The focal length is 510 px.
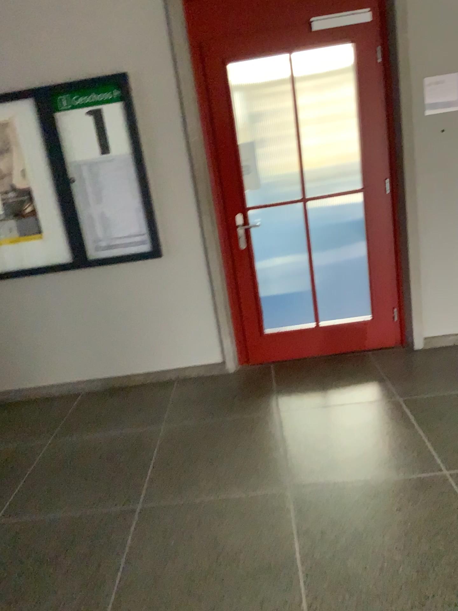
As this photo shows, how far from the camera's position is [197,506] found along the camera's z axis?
2.21 metres

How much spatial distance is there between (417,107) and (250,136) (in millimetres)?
1022

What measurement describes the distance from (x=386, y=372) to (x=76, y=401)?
2052 millimetres

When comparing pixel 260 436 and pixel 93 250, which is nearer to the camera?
pixel 260 436

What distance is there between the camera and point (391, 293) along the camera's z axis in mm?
3428

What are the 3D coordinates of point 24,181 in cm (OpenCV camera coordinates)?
(-131, -75, 325)

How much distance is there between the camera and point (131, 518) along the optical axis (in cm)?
219

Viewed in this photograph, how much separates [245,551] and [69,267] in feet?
7.26

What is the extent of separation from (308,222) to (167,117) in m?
1.11

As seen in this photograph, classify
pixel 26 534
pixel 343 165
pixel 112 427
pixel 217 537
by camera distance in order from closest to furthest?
pixel 217 537 → pixel 26 534 → pixel 112 427 → pixel 343 165

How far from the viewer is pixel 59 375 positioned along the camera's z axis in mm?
3605

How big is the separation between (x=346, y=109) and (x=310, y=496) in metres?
2.28

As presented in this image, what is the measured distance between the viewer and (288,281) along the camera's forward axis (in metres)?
3.43

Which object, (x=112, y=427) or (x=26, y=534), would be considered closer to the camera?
(x=26, y=534)

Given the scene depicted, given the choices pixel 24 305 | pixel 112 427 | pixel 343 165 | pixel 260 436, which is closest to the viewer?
pixel 260 436

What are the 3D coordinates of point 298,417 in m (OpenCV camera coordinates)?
(0.39, 0.66, 2.82)

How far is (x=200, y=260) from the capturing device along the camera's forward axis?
11.1ft

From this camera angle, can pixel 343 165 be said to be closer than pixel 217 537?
No

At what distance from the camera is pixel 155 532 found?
2088mm

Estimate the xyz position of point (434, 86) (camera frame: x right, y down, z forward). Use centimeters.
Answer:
(123, -127, 303)

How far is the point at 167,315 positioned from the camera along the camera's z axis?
3.47 meters

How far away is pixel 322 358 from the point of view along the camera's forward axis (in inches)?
139

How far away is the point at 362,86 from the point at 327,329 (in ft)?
5.16
